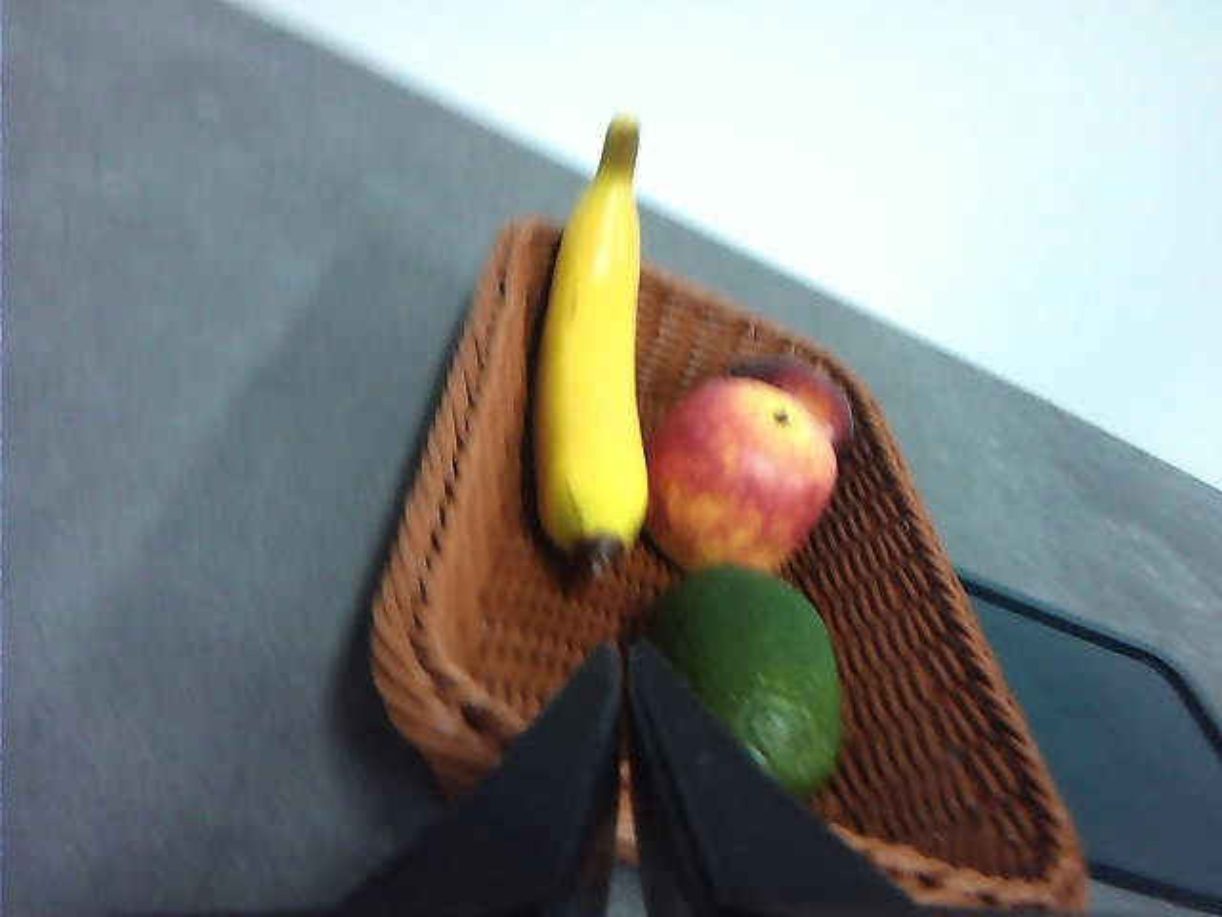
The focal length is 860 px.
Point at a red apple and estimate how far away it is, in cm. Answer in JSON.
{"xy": [739, 472], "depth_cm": 29.9}
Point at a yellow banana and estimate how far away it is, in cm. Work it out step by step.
Pixel: (589, 365)
Edge pixels: (538, 348), (636, 346)
Span in the image = sqrt((636 - 538)**2 + (348 - 346)**2) = 98 px
Actual span ~ 3.8 cm
Depth = focal length * actual span / span in the image = 860 * 3.8 / 98 = 33.3 cm
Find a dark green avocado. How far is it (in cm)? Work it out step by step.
Pixel: (758, 673)
Edge pixels: (687, 574), (841, 747)
Span in the image = sqrt((841 - 687)**2 + (747 - 574)**2) = 232 px
Actual span ~ 6.4 cm
Depth = focal length * actual span / span in the image = 860 * 6.4 / 232 = 23.7 cm
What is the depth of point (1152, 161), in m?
0.70
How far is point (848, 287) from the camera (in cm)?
75.2
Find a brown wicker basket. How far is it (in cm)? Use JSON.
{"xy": [480, 633], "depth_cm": 25.9}
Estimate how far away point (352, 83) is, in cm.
56.1
